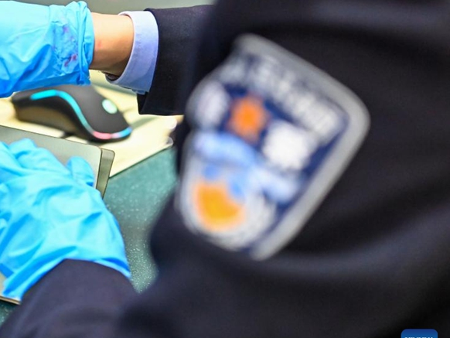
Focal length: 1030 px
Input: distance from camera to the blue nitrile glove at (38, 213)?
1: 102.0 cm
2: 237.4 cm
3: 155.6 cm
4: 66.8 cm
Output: 4: 66.8 cm
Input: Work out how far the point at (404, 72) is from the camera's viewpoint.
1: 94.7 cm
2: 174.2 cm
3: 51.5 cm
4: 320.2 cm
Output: 3: 51.5 cm
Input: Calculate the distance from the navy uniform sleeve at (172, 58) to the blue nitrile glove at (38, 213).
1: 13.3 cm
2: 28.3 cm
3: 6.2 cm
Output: 2: 28.3 cm
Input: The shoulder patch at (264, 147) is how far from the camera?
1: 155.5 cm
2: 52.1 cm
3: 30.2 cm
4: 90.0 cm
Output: 2: 52.1 cm
